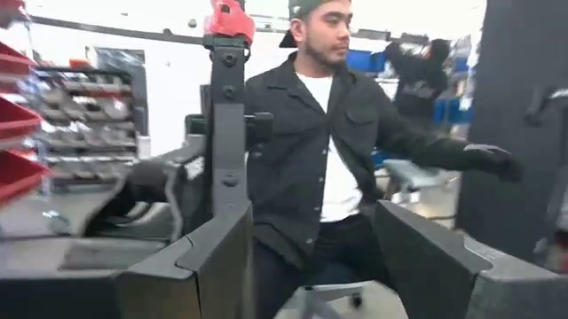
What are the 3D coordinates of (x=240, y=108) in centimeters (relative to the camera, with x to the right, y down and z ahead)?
(-2.9, -3.5, 18.8)

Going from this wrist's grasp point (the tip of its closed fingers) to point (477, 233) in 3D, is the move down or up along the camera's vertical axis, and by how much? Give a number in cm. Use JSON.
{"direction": "down", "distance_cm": 48.4}

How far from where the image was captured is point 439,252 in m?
0.068

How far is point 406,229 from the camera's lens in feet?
0.271

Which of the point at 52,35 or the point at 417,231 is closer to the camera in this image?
the point at 417,231

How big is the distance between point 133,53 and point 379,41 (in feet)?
8.369

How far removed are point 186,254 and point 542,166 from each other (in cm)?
197.3

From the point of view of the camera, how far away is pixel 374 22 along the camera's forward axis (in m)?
3.241

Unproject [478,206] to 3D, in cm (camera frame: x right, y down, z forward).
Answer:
(134.0, 30.7, 197.3)

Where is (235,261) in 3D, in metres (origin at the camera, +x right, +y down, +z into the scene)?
(-0.014, 0.029, 0.082)

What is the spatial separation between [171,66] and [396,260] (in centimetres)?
244.0

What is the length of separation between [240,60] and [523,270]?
0.566 feet

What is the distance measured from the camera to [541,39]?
147.0cm

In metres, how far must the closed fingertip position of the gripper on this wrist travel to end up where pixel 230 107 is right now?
0.105

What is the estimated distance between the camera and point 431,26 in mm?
3250

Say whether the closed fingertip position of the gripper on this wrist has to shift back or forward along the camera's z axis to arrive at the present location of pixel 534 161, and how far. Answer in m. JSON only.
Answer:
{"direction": "forward", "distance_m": 1.421}

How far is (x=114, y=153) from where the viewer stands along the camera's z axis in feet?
6.713

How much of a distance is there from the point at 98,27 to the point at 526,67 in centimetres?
311.6

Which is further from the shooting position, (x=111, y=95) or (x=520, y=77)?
(x=111, y=95)

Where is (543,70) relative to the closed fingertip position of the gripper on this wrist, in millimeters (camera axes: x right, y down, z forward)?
(1317, -488, 1355)

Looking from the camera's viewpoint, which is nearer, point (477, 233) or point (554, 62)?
point (554, 62)

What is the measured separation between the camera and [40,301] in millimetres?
35

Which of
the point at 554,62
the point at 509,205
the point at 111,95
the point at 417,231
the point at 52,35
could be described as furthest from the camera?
the point at 52,35

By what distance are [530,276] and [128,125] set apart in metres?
2.275

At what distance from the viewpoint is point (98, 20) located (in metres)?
2.454

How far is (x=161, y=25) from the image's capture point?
8.257ft

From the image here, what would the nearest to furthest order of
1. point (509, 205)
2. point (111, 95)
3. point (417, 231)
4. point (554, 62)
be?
point (417, 231) < point (554, 62) < point (509, 205) < point (111, 95)
